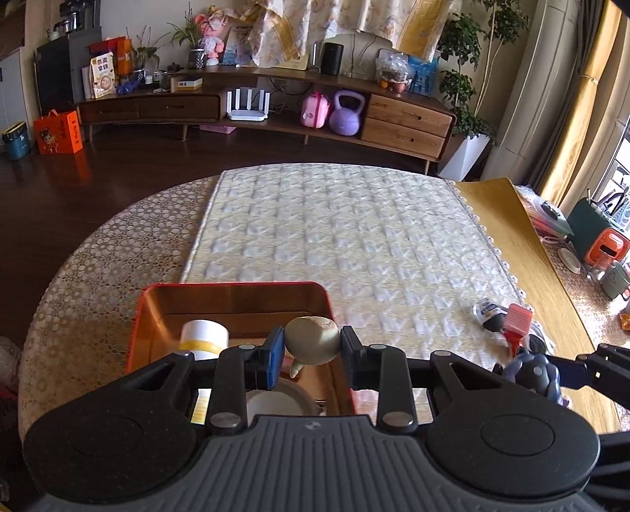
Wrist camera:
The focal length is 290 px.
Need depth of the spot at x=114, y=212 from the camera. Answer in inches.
45.1 in

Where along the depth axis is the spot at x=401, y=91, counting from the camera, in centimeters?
147.8 cm

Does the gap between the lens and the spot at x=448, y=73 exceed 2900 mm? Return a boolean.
false

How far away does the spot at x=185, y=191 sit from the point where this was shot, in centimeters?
48.5 cm

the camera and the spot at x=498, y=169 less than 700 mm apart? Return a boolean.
false

